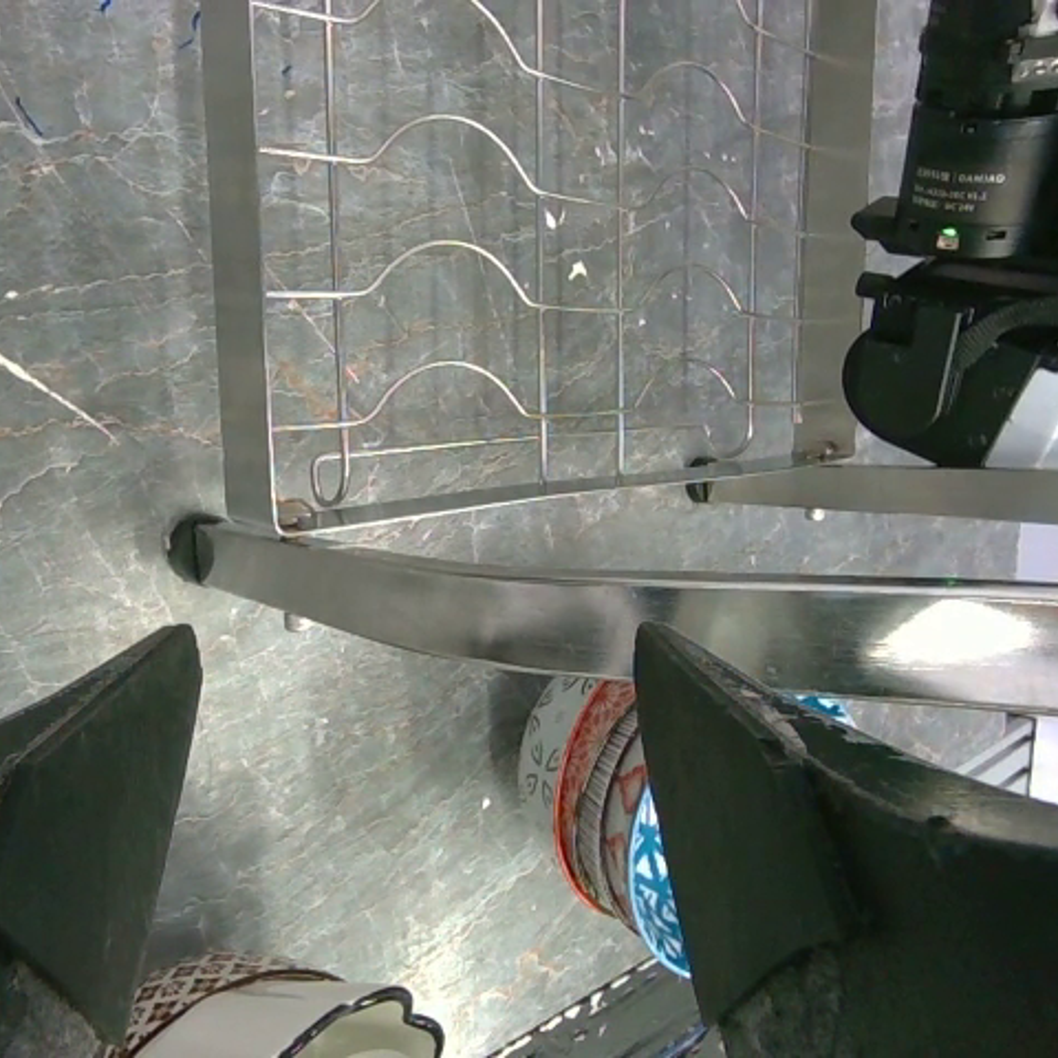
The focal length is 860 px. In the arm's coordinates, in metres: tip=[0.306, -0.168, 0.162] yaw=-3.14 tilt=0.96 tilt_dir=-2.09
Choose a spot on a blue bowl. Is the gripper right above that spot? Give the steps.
Blue bowl: at (655, 926)
Spot straight below the gripper: (139, 555)
Gap right in the picture ≈ 0.141 m
Gap up in the picture ≈ -0.128 m
Picture right, in the arm's axes = (cos(yaw), sin(yaw)) = (cos(-3.14), sin(-3.14)) = (-1.000, -0.002)
Picture up, in the arm's axes = (-sin(yaw), cos(yaw)) = (0.002, -1.000)
Move = gap right · picture right + gap up · picture up = 0.141 · (-1.000, -0.002) + (-0.128) · (0.002, -1.000) = (-0.141, 0.128) m
Goal = tip + move = (0.306, -0.168) + (-0.141, 0.128) = (0.165, -0.040) m
Distance to move = √((-0.141)² + 0.128²) = 0.190 m
Lined up (within 0.02 m)? 0.190 ≥ 0.02, so no
